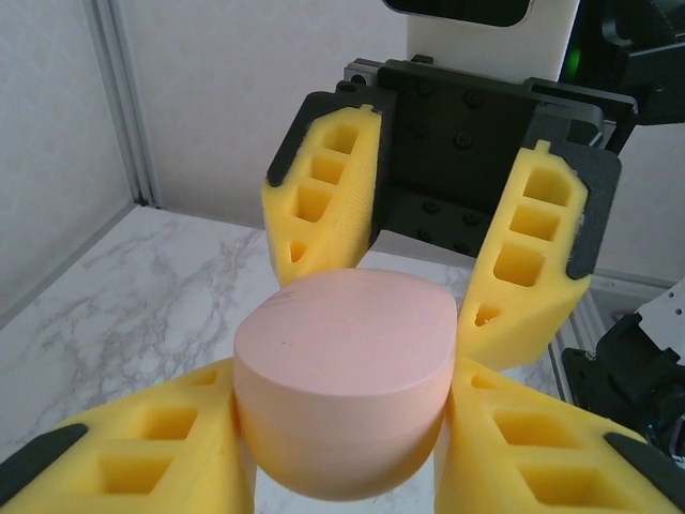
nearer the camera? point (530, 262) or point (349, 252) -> point (530, 262)
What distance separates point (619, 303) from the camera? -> 27.0 in
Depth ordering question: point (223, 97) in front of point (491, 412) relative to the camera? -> no
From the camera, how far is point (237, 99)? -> 26.5 in
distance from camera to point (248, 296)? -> 23.8 in
